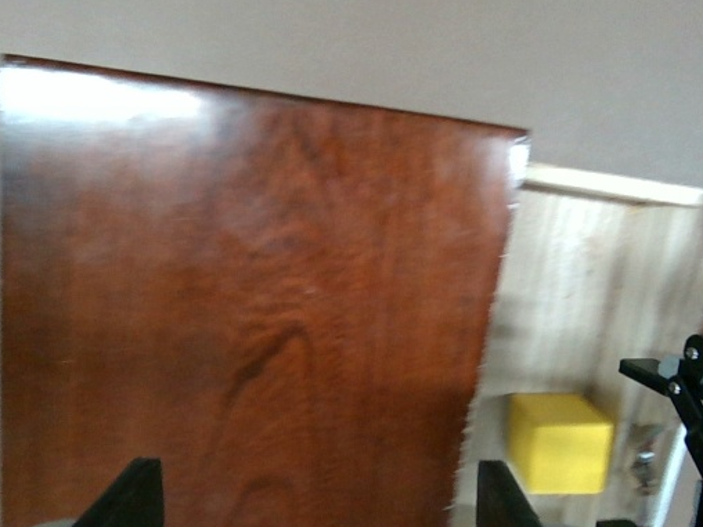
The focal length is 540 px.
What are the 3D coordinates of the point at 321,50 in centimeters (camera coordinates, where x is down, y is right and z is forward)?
(-17.9, -2.5, 45.8)

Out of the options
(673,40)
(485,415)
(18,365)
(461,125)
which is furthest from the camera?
(673,40)

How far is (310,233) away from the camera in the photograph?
271 millimetres

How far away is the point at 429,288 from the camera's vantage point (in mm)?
275

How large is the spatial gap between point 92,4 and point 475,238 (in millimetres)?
393

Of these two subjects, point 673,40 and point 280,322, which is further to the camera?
point 673,40

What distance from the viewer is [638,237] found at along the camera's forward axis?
1.150 ft

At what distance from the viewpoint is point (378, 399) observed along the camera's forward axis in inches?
11.20

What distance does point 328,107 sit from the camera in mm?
261

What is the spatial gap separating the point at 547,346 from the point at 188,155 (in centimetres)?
26.5

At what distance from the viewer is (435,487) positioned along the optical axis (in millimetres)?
293

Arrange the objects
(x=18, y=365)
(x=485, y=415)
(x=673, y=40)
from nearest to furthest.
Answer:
(x=18, y=365), (x=485, y=415), (x=673, y=40)

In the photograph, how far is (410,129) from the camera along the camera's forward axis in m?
0.262

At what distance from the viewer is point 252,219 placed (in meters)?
0.270

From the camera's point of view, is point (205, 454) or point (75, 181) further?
point (205, 454)

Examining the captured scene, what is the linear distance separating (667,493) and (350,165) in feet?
0.952

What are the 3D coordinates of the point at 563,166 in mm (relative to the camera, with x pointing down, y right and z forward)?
(-84, 186, 470)

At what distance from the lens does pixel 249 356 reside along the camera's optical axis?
0.924 ft

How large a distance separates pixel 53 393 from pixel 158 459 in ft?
0.562

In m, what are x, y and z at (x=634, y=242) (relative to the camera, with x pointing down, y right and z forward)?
(-0.014, 0.187, 0.354)

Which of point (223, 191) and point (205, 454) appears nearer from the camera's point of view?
point (223, 191)

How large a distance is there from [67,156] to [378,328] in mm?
178

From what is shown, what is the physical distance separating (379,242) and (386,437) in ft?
0.350
